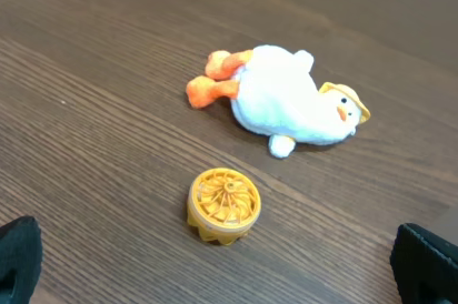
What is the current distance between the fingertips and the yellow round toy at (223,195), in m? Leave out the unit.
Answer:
0.158
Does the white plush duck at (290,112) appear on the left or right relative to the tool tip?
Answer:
right
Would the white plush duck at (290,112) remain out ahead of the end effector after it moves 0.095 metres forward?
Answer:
Yep
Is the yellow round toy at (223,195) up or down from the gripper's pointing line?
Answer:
down
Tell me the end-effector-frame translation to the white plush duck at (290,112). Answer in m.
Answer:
right by 0.061; down by 0.068; forward by 0.206
